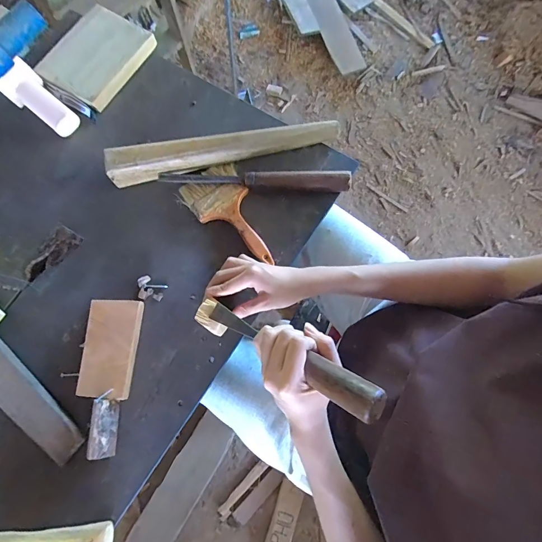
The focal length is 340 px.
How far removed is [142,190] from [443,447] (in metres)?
0.51

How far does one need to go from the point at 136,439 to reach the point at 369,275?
37.4 centimetres

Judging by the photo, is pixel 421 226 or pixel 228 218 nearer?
pixel 228 218

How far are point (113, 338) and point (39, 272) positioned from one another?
0.17 metres

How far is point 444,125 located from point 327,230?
1.21m

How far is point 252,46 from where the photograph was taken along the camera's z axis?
1.66 metres

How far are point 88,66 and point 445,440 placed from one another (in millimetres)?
752

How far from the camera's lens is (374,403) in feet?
0.93

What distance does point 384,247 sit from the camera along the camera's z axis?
547 mm

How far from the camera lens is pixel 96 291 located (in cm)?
50.2

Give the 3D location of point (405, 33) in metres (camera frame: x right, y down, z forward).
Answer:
(0.633, -1.119, 1.581)

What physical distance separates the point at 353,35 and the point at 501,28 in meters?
0.66

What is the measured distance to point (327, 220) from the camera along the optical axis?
0.58 m

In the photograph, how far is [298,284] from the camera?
43.8cm

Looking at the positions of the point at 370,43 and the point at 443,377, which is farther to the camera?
the point at 370,43

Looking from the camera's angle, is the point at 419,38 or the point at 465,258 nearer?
the point at 465,258

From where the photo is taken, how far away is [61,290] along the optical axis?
504mm

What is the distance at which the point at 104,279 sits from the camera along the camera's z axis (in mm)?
508

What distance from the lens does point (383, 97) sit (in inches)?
58.58

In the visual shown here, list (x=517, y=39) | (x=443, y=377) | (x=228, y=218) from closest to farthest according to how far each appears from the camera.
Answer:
(x=443, y=377) → (x=228, y=218) → (x=517, y=39)

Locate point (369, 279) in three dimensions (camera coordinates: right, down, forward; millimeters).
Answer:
(125, 11, 424)

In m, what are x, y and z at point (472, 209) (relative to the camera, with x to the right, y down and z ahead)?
(0.785, -0.241, 1.308)

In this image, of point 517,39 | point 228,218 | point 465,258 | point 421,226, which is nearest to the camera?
point 465,258
